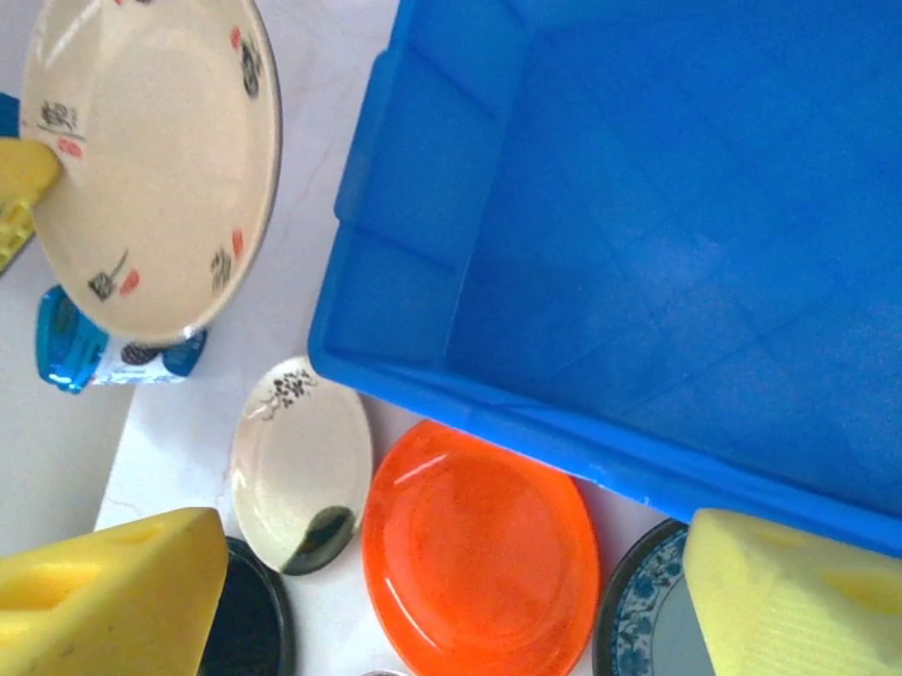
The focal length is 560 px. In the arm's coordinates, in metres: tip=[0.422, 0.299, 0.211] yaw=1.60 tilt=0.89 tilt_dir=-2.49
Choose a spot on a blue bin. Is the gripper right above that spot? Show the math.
Blue bin: pixel (677, 211)
Where the gripper would land: (635, 503)
Error right in the picture ~ 0.000 m
Error up in the picture ~ 0.130 m
Picture right, in the arm's axes = (cos(yaw), sin(yaw)) = (cos(1.60), sin(1.60)) = (-0.029, 1.000)
Picture up, in the arm's axes = (-sin(yaw), cos(yaw)) = (-1.000, -0.029)
Move = error right * picture right + error up * picture up = 0.000 * (-0.029, 1.000) + 0.130 * (-1.000, -0.029) = (-0.130, -0.004) m
Goal = tip + move = (0.422, 0.299) + (-0.130, -0.004) = (0.292, 0.295) m
Distance to move = sqrt((-0.130)**2 + (-0.004)**2) = 0.130 m
Lined up (within 0.02 m)? 0.130 >= 0.02, so no
